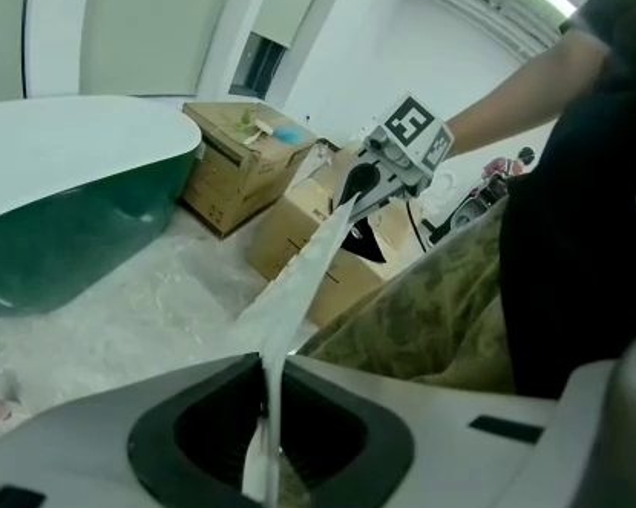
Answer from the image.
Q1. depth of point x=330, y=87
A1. Approximately 264.1 centimetres.

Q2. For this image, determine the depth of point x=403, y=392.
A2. Approximately 7.1 centimetres.

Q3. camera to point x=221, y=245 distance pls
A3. Approximately 122.2 centimetres.

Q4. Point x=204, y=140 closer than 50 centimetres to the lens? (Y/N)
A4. N.

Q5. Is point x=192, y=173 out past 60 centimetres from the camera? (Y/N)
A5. Y.

